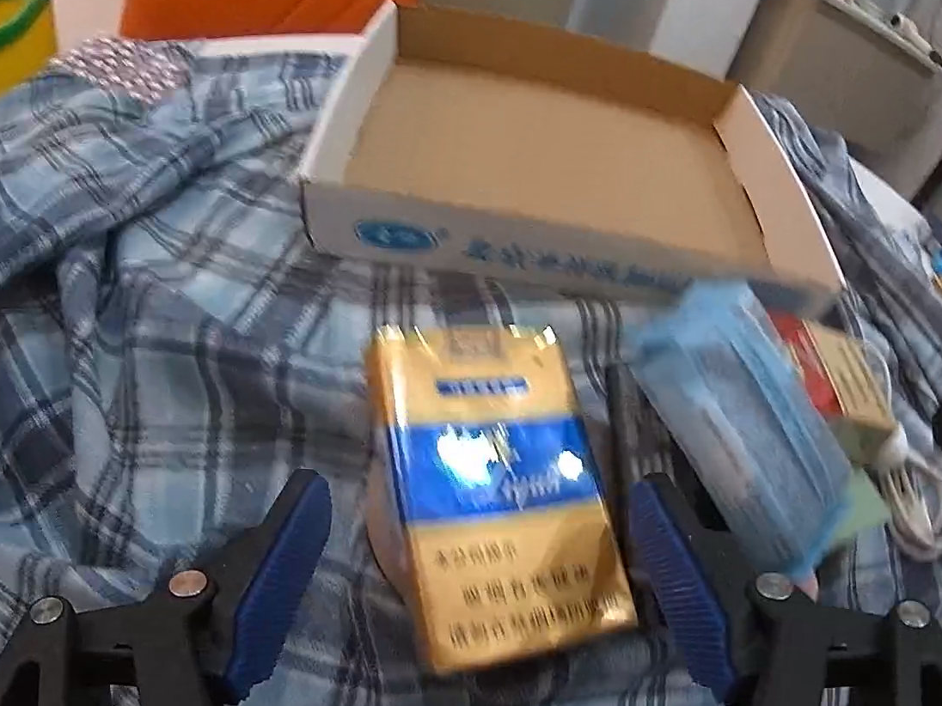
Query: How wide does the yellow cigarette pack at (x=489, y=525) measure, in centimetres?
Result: Best guess: 6.1 centimetres.
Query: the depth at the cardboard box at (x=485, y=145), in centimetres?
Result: Around 26.4 centimetres.
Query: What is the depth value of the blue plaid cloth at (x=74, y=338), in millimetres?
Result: The camera is 140 millimetres from the blue plaid cloth at (x=74, y=338).
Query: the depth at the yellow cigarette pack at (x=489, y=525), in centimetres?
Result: Somewhere near 11.7 centimetres.
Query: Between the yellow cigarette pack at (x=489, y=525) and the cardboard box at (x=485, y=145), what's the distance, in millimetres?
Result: About 207 millimetres, straight-line.
